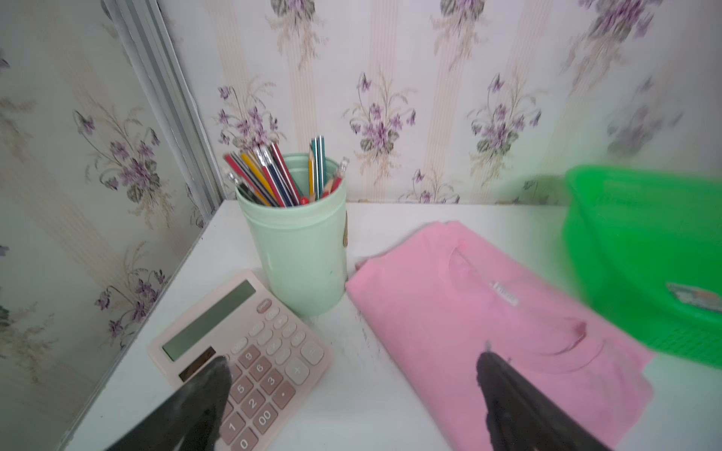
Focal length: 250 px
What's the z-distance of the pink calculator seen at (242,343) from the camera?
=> 26.0 cm.
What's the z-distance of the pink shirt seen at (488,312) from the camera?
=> 30.8 cm.
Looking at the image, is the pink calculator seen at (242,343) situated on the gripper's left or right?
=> Left.
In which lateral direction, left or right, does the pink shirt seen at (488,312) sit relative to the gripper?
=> Right.
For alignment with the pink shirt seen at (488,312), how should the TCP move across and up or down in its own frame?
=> Right: 16.0 cm, down: 14.3 cm.
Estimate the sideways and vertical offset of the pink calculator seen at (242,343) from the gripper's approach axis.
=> Left: 11.7 cm, down: 13.3 cm.
